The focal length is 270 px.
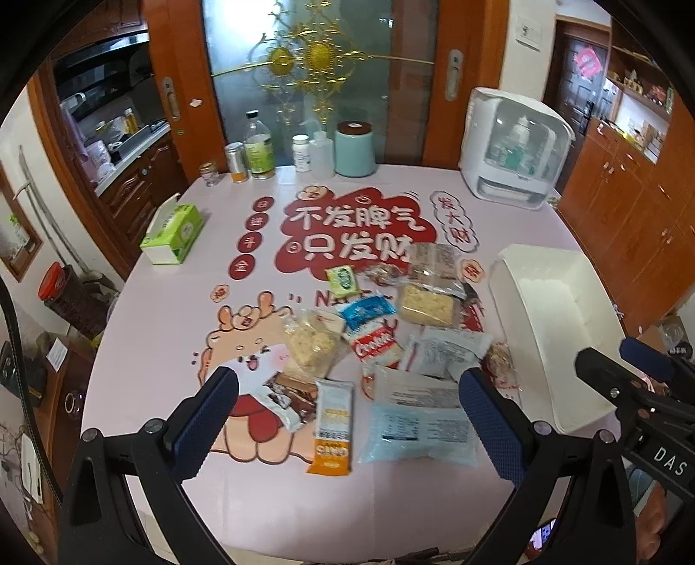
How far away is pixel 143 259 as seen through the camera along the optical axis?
1.632 feet

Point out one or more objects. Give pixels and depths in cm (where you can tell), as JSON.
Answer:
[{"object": "green tissue box", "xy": [173, 235], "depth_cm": 44.3}, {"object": "small green packet", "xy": [343, 280], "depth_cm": 42.8}, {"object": "clear door", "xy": [513, 148]}, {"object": "pale blue canister", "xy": [355, 149], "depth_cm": 58.3}, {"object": "big light blue bag", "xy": [419, 435], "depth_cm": 27.4}, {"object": "tabletop", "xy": [152, 330], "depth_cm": 38.9}]

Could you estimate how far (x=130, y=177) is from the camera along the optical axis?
101.6 centimetres

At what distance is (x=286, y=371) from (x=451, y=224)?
1.472 feet

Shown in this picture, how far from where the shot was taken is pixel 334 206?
575 mm

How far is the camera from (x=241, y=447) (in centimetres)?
29.0

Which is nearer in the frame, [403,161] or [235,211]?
[235,211]

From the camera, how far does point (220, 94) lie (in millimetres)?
523

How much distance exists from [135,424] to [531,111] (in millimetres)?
1011

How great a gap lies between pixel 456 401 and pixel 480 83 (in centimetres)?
74.6

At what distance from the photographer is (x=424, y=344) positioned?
34.5cm

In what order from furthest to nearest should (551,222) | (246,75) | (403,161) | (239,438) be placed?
(403,161)
(551,222)
(246,75)
(239,438)

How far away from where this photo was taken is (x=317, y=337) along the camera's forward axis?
0.341 m

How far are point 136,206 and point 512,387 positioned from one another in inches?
69.81

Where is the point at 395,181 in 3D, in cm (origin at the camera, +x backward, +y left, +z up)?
(-64.2, -13.0, 29.3)

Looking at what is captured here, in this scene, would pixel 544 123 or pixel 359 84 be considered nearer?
pixel 544 123

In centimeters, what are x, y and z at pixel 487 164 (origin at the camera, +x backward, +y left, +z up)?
(-51.2, -33.5, 30.9)

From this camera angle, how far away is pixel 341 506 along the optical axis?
24.9 centimetres
